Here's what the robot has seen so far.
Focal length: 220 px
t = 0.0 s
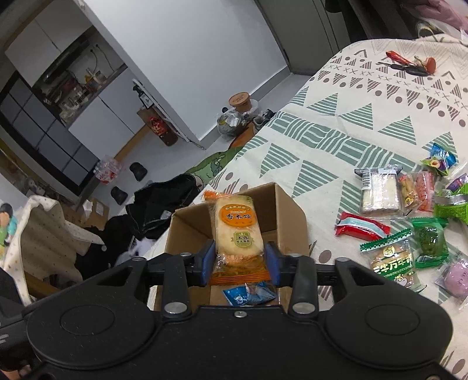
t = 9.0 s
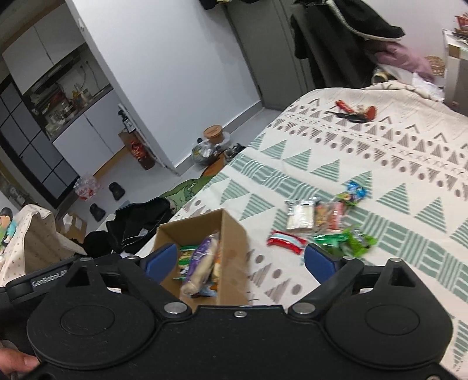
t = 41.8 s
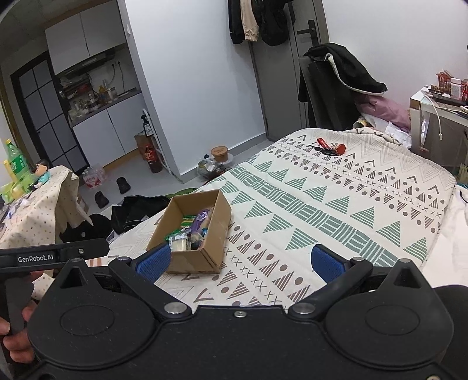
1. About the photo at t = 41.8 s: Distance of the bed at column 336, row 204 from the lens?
0.54 m
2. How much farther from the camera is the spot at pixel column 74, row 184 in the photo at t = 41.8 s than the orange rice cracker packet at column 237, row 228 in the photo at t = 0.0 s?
0.64 m
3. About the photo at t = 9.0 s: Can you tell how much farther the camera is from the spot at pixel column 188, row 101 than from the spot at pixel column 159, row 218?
0.29 m
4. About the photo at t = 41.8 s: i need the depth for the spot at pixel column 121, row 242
0.61 m
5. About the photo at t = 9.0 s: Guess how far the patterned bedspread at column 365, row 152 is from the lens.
0.43 m
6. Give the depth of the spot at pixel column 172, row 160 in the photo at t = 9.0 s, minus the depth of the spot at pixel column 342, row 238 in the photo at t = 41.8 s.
1.01 m
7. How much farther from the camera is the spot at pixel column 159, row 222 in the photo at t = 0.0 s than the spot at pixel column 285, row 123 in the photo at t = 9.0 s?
0.22 m
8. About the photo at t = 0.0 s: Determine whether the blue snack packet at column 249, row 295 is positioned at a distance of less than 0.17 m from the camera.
no
